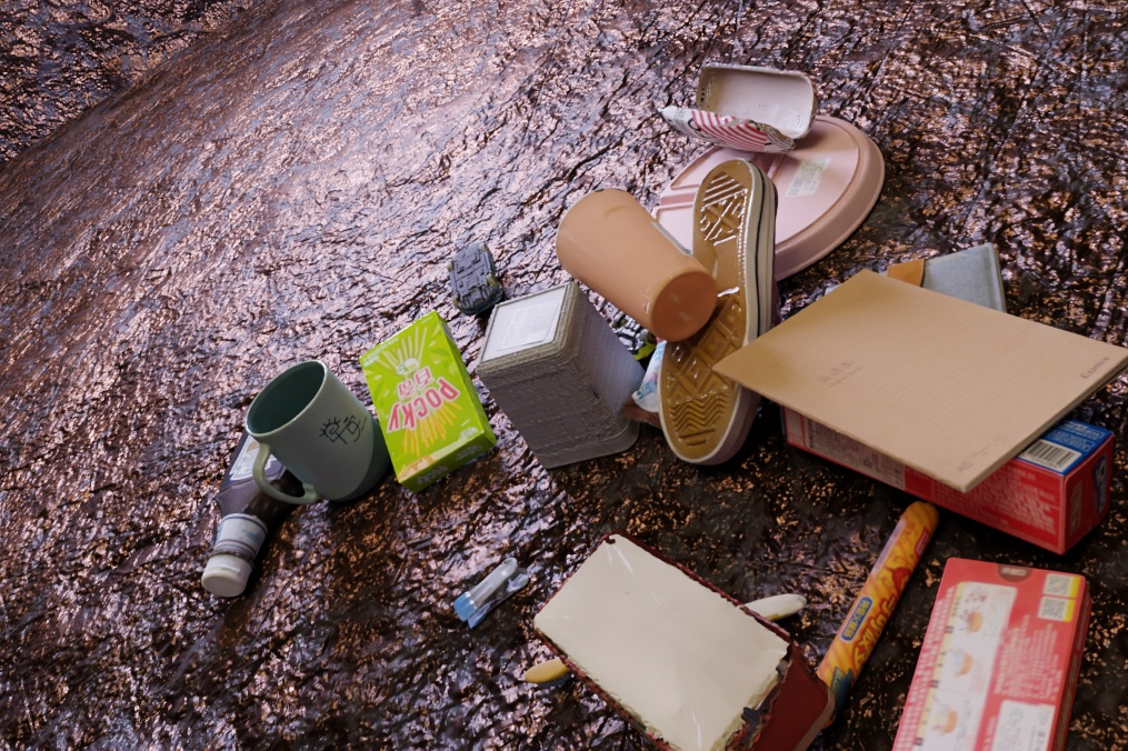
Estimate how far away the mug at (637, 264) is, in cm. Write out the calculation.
Endpoints: (570, 206), (698, 331)
Real span ≈ 13.1 cm
Span in the image = √((698 − 570)² + (331 − 206)²) = 179 px
Focal length ≈ 1020 px
Distance = focal length × real span ÷ span in the image = 1020 × 13.1 ÷ 179 = 74.6 cm
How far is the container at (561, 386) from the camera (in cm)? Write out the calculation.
Endpoints: (506, 300), (617, 453)
Real span ≈ 14.7 cm
Span in the image = √((617 − 506)² + (453 − 300)²) = 189 px
Distance = focal length × real span ÷ span in the image = 1020 × 14.7 ÷ 189 = 79.3 cm
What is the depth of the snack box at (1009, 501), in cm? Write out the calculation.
Endpoints: (786, 440), (1113, 453)
Real span ≈ 20.0 cm
Span in the image = √((1113 − 786)² + (453 − 440)²) = 327 px
Distance = focal length × real span ÷ span in the image = 1020 × 20.0 ÷ 327 = 62.4 cm
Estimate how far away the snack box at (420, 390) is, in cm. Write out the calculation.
Endpoints: (394, 334), (452, 471)
Real span ≈ 13.1 cm
Span in the image = √((452 − 394)² + (471 − 334)²) = 149 px
Distance = focal length × real span ÷ span in the image = 1020 × 13.1 ÷ 149 = 89.7 cm
